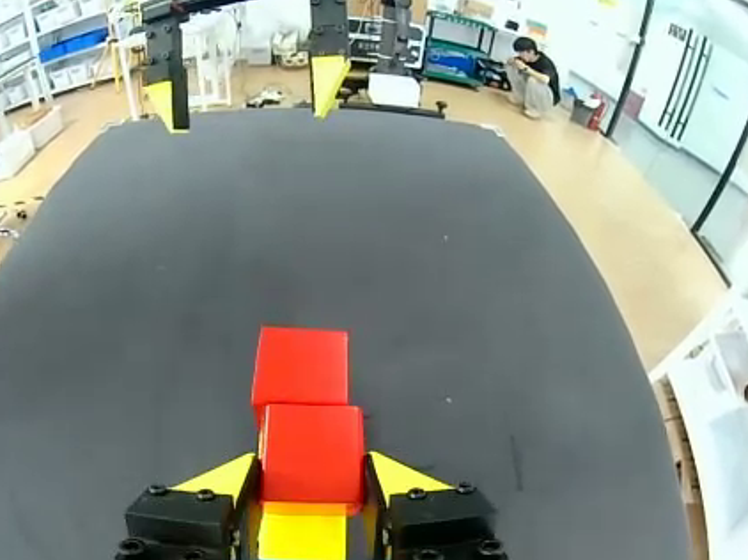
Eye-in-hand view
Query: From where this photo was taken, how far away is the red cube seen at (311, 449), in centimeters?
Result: Depth: 10.0 cm.
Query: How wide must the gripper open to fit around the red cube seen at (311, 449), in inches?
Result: About 1.1 in across.
